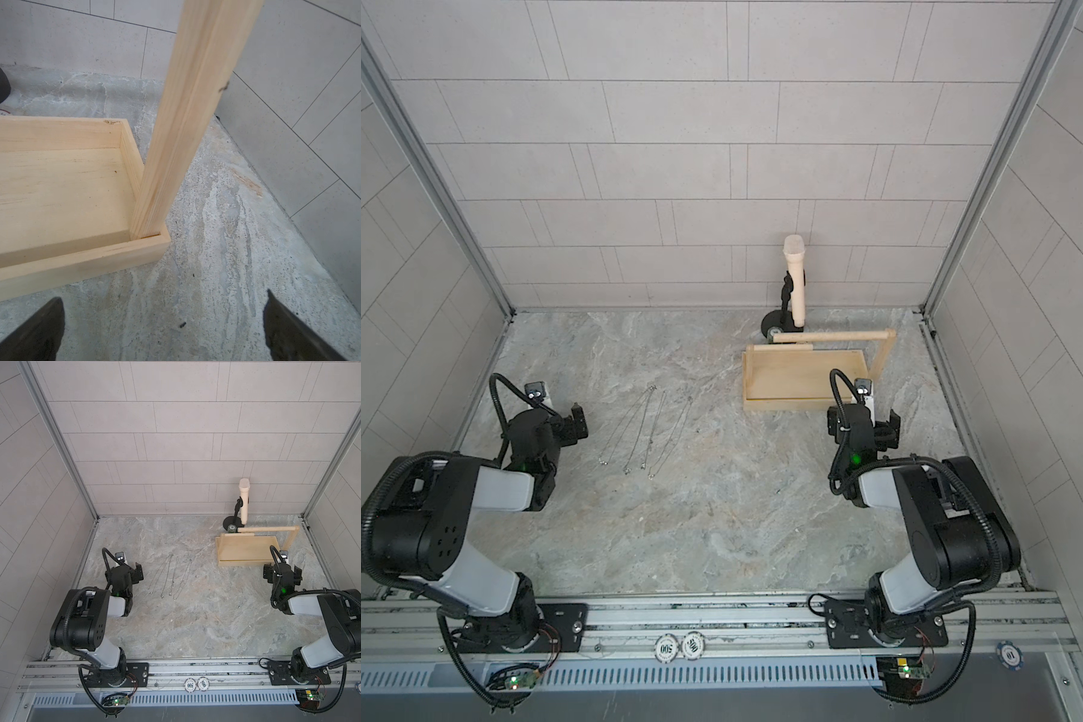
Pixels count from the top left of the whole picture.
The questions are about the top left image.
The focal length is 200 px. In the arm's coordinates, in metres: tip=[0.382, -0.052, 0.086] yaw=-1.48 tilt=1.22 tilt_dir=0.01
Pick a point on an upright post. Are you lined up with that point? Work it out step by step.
Upright post: at (193, 110)
Spot straight below the gripper: (139, 337)
Gap right in the image ≈ -0.001 m
Gap up in the image ≈ 0.053 m
Image right, in the arm's axes = (cos(yaw), sin(yaw)) = (cos(-1.48), sin(-1.48)) = (0.091, -0.996)
Image up, in the arm's axes = (-sin(yaw), cos(yaw)) = (0.996, 0.091)
Move = gap right × image right + gap up × image up = -0.001 × (0.091, -0.996) + 0.053 × (0.996, 0.091) = (0.053, 0.006) m
Goal = tip + move = (0.382, -0.052) + (0.053, 0.006) = (0.435, -0.046) m
Length of the move = √(0.053² + 0.006²) = 0.053 m
Lined up (within 0.02 m)? 0.053 ≥ 0.02, so no
